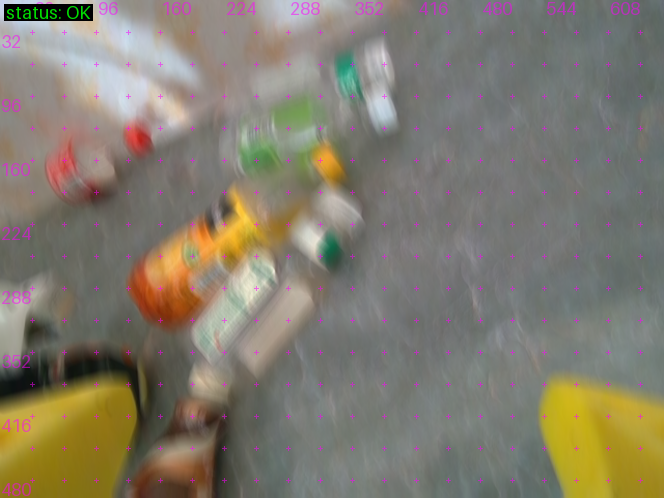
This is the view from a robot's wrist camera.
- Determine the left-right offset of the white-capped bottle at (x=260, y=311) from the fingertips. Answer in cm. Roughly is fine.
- 5 cm to the left
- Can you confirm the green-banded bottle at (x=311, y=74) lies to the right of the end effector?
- no
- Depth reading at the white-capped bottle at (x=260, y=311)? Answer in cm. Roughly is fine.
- approx. 28 cm
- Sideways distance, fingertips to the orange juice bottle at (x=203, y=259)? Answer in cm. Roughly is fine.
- 11 cm to the left
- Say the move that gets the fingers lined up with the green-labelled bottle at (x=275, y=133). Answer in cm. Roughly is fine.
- 5 cm to the left; 1 cm up
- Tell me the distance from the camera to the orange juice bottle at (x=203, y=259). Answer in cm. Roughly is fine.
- approx. 32 cm
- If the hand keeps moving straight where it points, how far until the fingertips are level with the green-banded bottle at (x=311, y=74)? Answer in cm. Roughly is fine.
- approx. 33 cm
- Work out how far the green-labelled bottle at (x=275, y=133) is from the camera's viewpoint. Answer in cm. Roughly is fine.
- approx. 35 cm
